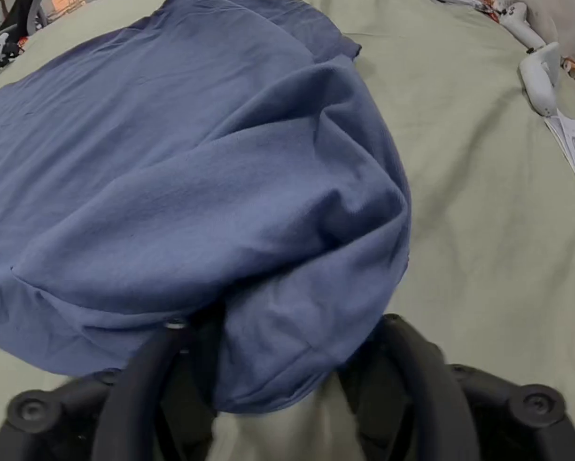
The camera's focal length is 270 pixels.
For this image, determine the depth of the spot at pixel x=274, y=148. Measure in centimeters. The depth is 12.7cm.
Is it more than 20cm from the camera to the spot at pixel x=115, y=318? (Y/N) N
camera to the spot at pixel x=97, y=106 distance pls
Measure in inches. The spot at pixel x=97, y=106 sits about 7.6in away.
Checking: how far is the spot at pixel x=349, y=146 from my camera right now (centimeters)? Close to 11.2cm.
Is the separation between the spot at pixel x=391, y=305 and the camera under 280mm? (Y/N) Y
